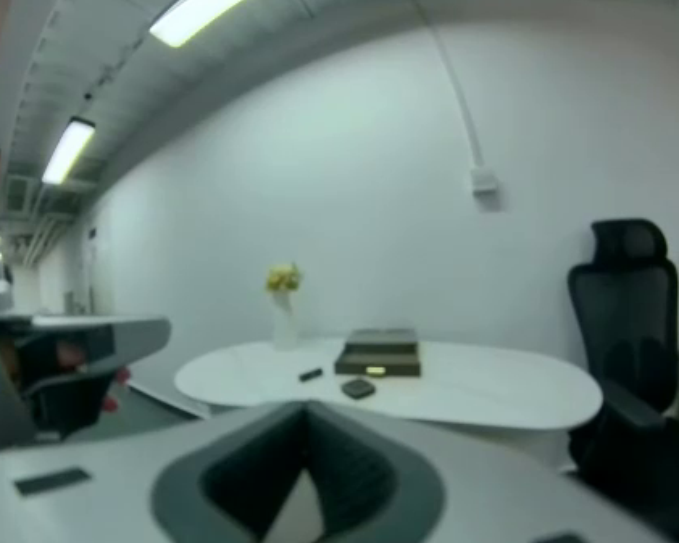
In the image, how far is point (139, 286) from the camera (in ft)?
5.428

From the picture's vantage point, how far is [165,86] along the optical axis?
1447 millimetres

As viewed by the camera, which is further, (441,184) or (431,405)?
(441,184)

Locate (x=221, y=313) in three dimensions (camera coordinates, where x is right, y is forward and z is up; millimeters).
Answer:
(-685, 1300, -244)

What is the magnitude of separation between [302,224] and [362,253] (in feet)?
1.046

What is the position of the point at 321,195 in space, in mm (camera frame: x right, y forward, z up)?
(-77, 1096, 350)

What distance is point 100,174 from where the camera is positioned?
6.963ft

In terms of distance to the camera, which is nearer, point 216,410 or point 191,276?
point 216,410

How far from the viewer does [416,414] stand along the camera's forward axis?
0.435m

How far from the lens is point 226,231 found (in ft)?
4.229

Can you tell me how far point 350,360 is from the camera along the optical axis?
74.5cm

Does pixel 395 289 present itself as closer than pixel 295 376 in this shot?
No

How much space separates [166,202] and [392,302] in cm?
171.1

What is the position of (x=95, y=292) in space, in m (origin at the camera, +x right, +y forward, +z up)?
(-2.956, 2.100, -0.222)

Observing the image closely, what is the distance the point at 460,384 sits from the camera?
0.543m

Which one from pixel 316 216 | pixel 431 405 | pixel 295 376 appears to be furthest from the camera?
pixel 316 216

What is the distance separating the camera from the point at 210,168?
1352mm

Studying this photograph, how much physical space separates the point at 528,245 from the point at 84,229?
452.0 cm

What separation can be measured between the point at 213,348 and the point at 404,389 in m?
1.230

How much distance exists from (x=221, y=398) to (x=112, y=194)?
2.873 metres

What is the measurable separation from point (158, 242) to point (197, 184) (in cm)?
58.7

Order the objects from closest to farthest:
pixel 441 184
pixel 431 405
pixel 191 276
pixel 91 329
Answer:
pixel 91 329 < pixel 431 405 < pixel 441 184 < pixel 191 276

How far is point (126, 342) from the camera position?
0.098 m
